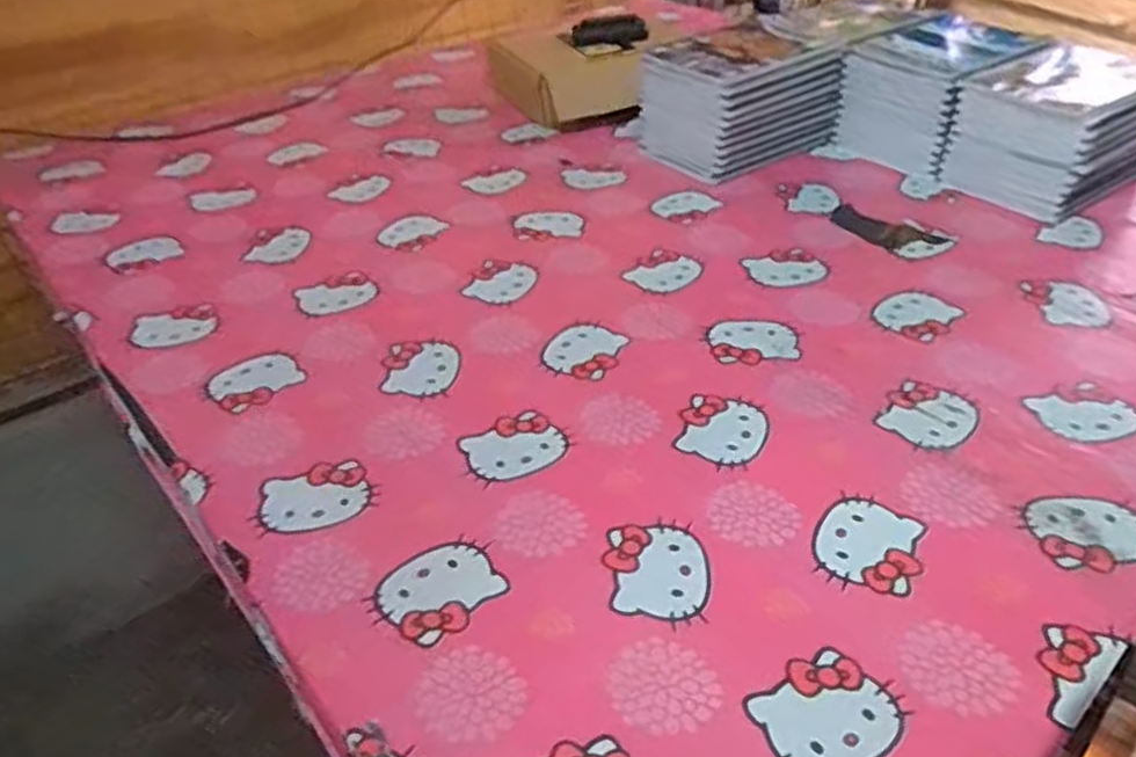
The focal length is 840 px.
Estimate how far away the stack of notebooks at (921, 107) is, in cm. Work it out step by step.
Edge pixels: (833, 150), (1044, 41)
Actual size ≈ 29.6 cm
Apparent size = √((1044 - 833)² + (150 - 41)²) = 237 px
Depth = focal length · actual size / apparent size = 840 · 29.6 / 237 = 104.9 cm
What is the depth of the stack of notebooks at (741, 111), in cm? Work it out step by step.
Edge pixels: (640, 101), (839, 101)
Actual size ≈ 25.1 cm
Apparent size = 839 - 640 = 199 px
Depth = focal length · actual size / apparent size = 840 · 25.1 / 199 = 105.9 cm
